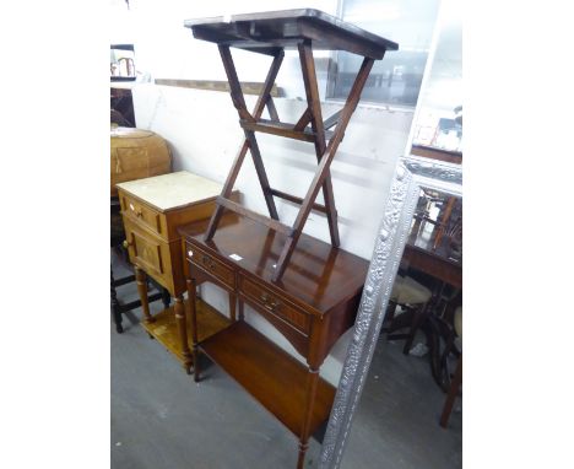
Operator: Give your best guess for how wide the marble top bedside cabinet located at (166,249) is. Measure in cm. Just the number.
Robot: 47.9
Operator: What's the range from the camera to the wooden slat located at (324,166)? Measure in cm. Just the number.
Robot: 105.6
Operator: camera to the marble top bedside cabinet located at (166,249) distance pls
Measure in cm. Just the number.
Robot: 148.1
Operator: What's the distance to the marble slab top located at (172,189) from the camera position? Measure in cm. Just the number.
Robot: 160.3
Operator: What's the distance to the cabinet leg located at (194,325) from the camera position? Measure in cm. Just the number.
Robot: 156.3
